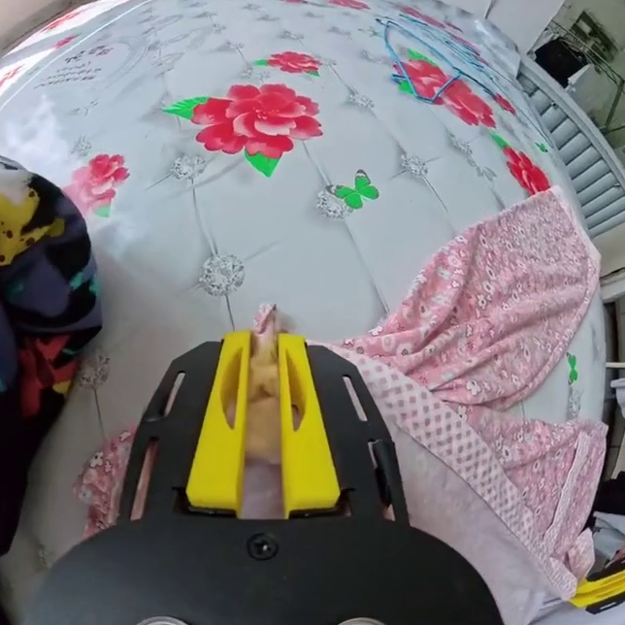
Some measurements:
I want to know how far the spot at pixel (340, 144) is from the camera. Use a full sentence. The spot at pixel (340, 144) has a depth from the camera of 239 mm.
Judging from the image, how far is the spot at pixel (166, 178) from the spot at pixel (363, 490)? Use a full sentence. A straight line from the spot at pixel (166, 178) to the spot at pixel (363, 490) would be 247 mm long.
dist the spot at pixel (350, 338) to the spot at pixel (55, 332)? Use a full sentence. The spot at pixel (350, 338) and the spot at pixel (55, 332) are 182 mm apart.
